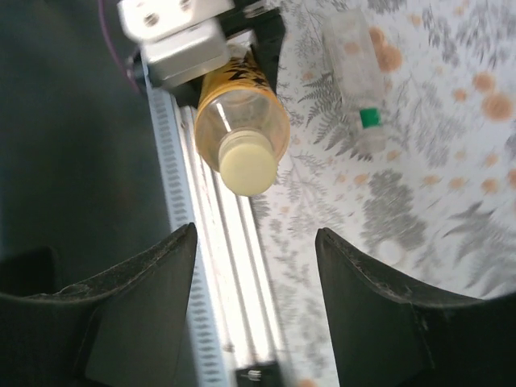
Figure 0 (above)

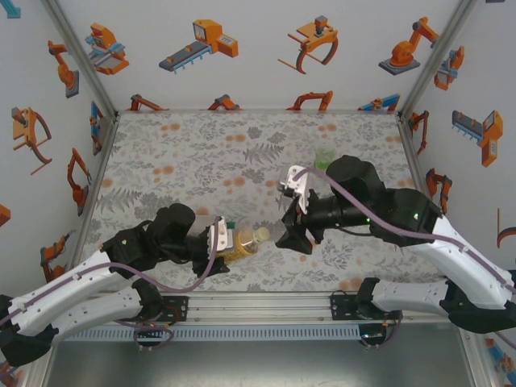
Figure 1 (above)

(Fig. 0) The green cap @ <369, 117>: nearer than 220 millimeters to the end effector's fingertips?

nope

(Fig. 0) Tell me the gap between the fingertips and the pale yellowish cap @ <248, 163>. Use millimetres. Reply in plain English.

That's about 35 millimeters.

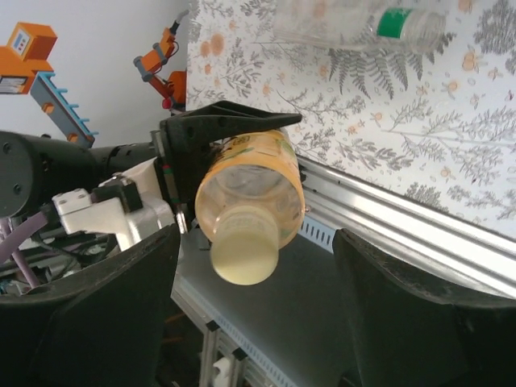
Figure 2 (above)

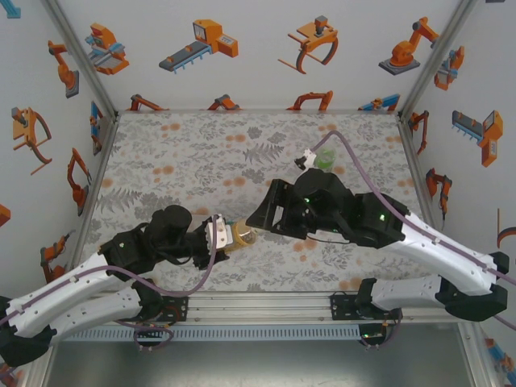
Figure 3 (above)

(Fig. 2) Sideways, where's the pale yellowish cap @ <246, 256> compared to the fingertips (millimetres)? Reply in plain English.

About 4 millimeters to the left, I think.

